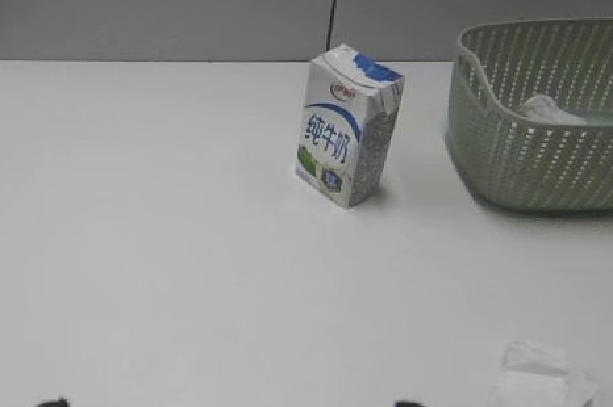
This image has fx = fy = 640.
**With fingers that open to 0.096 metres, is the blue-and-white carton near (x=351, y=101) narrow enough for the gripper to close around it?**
yep

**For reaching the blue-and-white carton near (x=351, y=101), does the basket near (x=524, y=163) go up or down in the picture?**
up

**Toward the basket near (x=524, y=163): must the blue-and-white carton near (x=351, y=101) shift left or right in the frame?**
right

